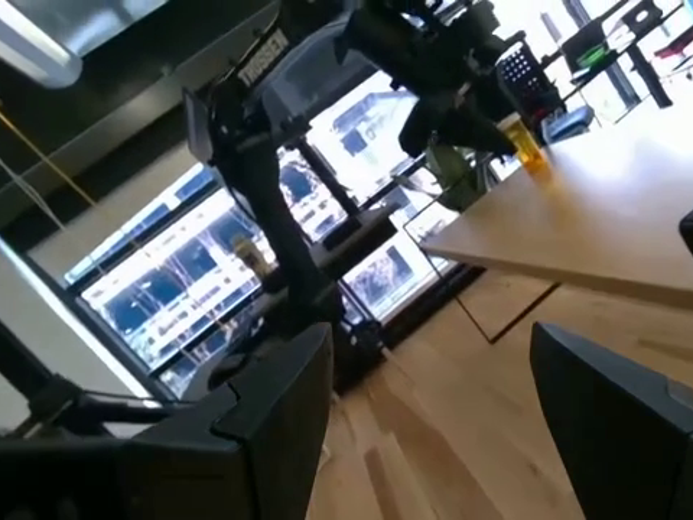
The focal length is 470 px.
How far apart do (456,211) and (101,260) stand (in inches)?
132.46

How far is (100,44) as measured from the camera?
311.7 centimetres

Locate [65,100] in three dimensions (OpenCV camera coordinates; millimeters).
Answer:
(-1790, -1024, 3189)

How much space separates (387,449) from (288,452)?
0.49m

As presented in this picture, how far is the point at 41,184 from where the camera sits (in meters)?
3.39

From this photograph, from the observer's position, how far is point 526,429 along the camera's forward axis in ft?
1.29

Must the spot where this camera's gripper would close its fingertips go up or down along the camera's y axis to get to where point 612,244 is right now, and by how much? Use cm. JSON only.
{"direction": "up", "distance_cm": 2.7}

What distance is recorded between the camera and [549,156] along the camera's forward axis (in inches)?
19.59

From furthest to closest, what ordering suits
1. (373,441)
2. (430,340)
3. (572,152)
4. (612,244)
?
1. (430,340)
2. (373,441)
3. (572,152)
4. (612,244)

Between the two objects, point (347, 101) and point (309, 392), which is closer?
point (309, 392)

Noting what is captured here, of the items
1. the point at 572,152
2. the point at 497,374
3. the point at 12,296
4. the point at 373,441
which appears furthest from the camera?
the point at 12,296

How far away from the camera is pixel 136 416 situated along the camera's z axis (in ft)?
2.47

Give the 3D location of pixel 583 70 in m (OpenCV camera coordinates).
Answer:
(1.368, -1.096, 2.567)

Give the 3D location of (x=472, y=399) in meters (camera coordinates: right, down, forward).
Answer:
(0.136, 0.149, 0.490)

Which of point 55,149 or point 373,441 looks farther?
point 55,149

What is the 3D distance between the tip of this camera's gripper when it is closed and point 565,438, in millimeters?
33

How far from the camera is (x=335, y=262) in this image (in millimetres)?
1163

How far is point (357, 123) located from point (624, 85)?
1969 mm

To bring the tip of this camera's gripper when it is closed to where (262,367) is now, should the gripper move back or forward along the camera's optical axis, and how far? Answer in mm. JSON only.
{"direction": "back", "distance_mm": 25}

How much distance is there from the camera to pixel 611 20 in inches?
99.96

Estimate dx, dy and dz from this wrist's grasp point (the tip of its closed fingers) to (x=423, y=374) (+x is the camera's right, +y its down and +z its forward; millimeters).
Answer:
(81, 133, 507)

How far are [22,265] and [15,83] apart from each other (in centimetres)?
114.6

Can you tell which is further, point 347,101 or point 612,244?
point 347,101

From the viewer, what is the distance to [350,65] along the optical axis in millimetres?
562

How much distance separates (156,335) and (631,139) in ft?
12.01

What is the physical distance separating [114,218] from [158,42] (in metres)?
1.24

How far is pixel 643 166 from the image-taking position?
0.959 ft
